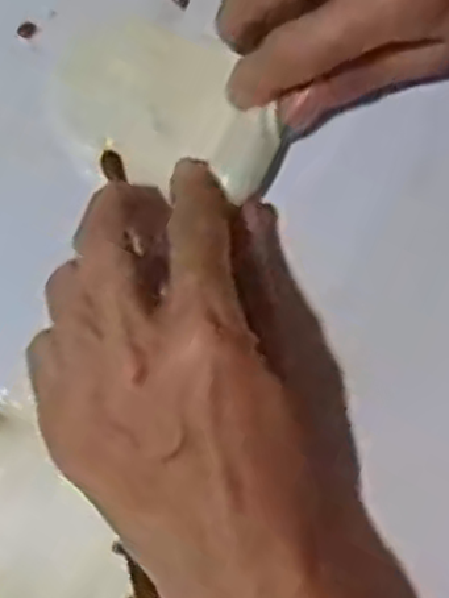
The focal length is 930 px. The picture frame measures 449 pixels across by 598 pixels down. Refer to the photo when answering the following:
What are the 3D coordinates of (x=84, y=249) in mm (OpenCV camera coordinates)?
(-47, -16, 308)

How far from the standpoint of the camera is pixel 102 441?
29.4 centimetres

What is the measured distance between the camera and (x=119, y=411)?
288 mm

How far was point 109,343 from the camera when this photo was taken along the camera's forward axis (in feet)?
0.959

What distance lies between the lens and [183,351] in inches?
11.25

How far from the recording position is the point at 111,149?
0.355 m

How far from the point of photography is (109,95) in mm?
360

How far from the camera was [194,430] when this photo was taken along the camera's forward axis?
28.7 centimetres

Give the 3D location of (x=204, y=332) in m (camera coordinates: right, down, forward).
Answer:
(-0.006, 0.010, 0.287)

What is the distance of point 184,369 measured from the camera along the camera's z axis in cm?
28.5

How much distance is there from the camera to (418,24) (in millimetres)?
314

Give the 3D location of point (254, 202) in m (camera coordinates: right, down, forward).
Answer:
(0.011, -0.036, 0.345)
